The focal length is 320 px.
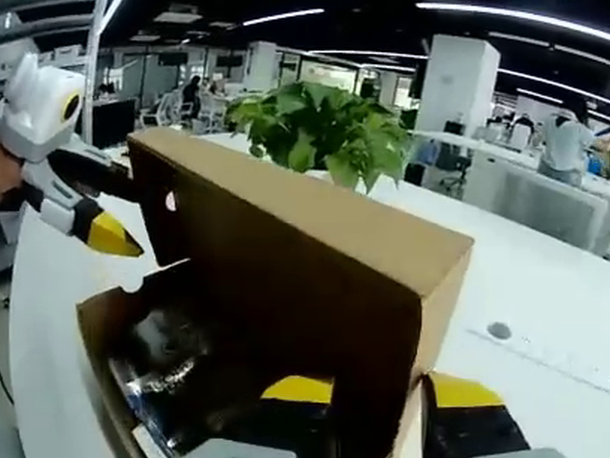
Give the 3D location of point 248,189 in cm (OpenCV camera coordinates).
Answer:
(-2.4, -1.6, 13.2)

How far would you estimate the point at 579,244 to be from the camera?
0.741 meters

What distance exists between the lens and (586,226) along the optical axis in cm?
70.7

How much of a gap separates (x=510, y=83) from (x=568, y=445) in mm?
6750

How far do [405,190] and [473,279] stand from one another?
20.80 inches

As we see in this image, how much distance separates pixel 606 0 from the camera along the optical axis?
4.405ft

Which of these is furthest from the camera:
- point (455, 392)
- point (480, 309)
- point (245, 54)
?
point (245, 54)

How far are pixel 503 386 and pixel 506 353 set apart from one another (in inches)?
2.62

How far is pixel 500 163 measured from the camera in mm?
945

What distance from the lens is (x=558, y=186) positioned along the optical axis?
0.768 metres

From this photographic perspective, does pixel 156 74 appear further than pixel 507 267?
Yes

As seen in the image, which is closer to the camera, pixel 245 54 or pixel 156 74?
pixel 156 74

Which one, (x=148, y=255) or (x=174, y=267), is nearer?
(x=174, y=267)

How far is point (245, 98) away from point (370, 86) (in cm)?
587.6

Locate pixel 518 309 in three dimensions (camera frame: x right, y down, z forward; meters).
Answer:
(0.352, 0.141, 0.433)

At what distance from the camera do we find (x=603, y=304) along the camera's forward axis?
0.423 meters

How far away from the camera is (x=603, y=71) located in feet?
10.027

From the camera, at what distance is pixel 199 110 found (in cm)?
511.8

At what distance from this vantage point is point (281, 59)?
19.848 ft

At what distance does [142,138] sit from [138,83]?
6788 mm

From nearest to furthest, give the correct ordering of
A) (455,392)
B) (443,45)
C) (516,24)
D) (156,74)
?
(455,392)
(516,24)
(443,45)
(156,74)

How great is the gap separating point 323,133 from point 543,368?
1.774 ft

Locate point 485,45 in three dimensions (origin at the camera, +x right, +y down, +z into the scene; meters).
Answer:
(2.878, -3.201, 4.074)
